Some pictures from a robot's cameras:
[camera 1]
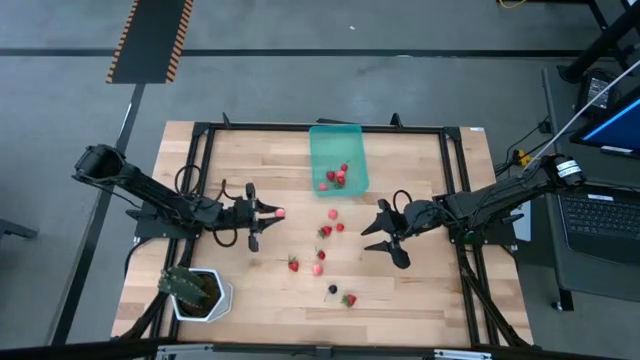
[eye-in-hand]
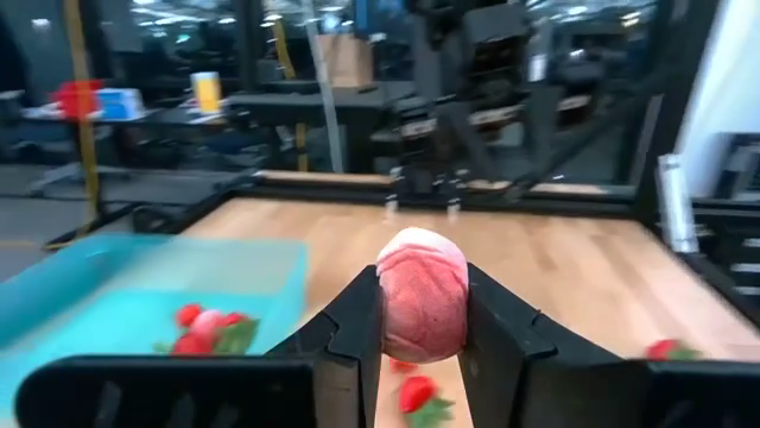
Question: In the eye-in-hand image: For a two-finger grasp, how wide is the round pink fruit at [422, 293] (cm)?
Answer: 2 centimetres

